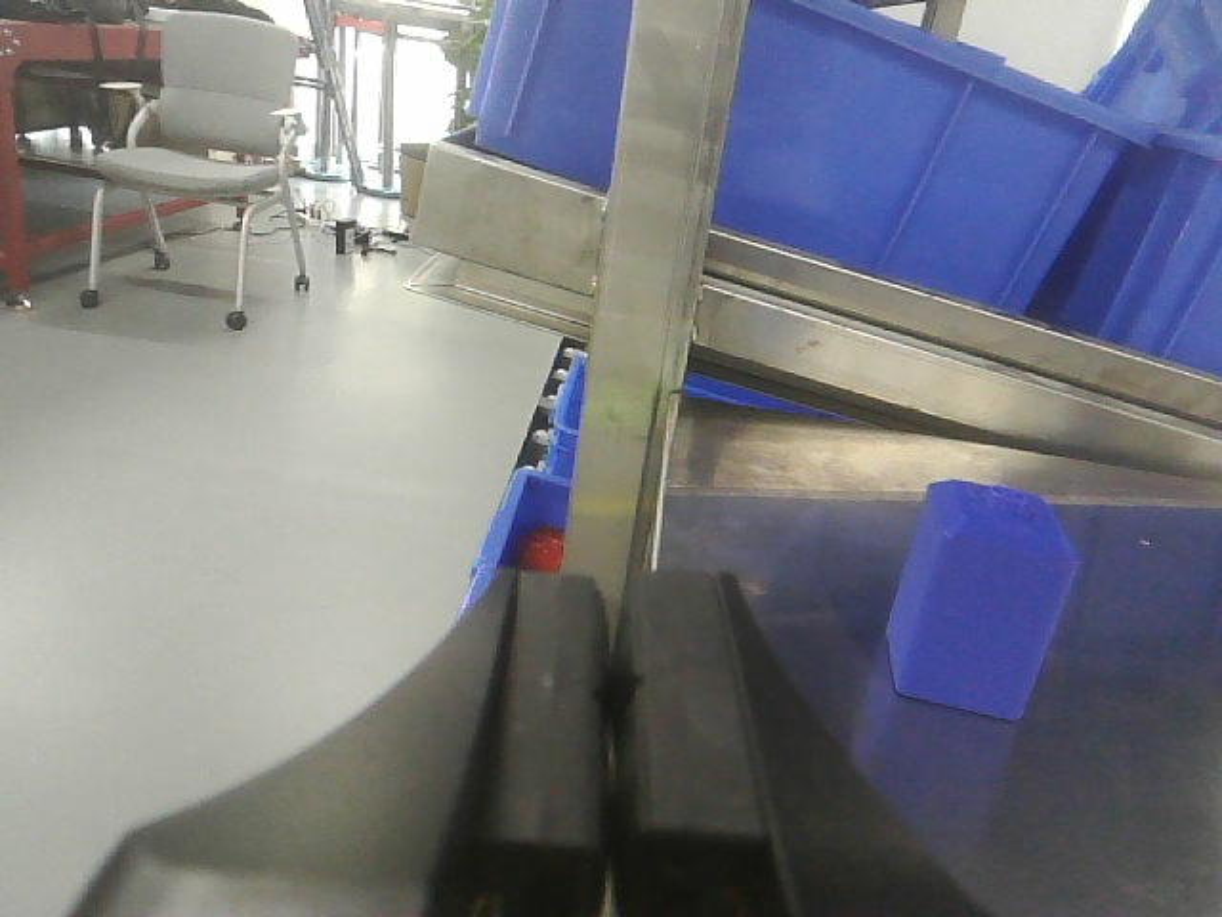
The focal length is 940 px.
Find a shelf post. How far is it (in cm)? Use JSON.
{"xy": [652, 287], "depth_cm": 57.7}
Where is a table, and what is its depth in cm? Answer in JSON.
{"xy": [1146, 812], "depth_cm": 29.8}
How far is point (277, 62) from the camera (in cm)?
303.4
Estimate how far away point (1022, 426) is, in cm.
61.1
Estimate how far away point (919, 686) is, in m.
0.34
